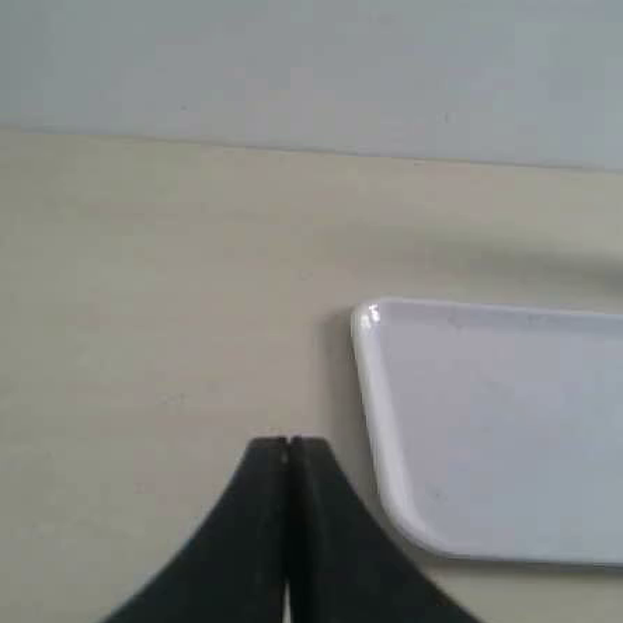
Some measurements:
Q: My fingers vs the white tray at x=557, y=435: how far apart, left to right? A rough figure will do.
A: 15 cm to the right.
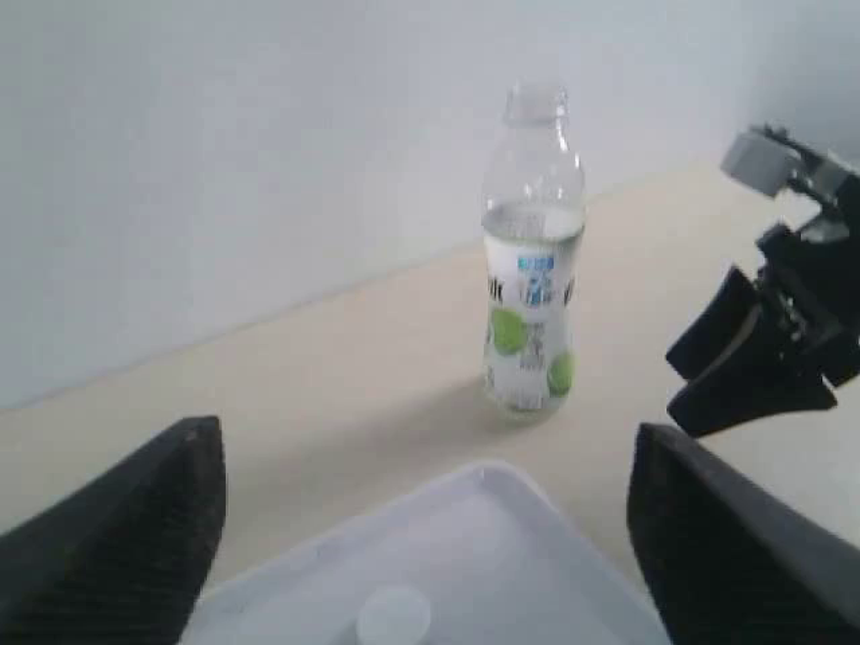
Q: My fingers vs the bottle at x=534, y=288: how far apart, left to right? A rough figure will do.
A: 6 cm to the right.
